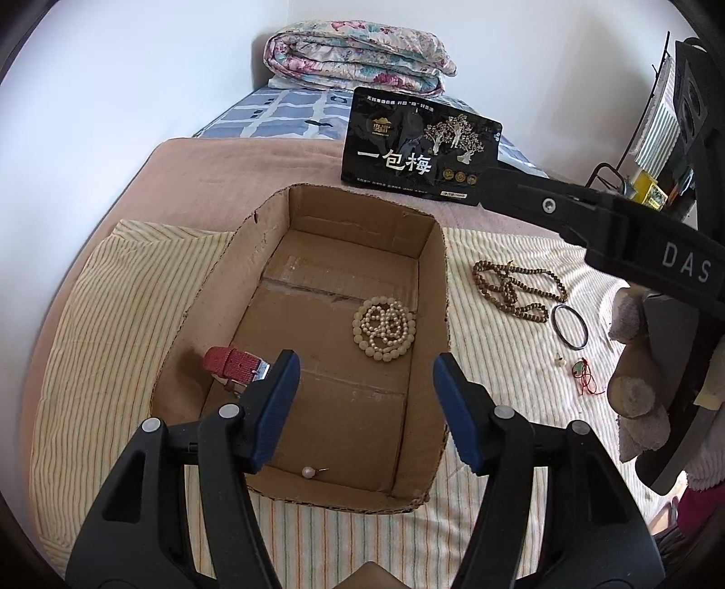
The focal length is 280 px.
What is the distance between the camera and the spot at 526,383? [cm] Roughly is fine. 23 centimetres
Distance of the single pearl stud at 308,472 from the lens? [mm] 159 millimetres
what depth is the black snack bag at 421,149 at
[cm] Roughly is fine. 37 centimetres
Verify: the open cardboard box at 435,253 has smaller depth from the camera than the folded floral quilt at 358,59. yes
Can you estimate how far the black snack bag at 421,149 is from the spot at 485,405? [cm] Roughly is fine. 38 centimetres
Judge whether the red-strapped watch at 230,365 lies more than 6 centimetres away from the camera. yes
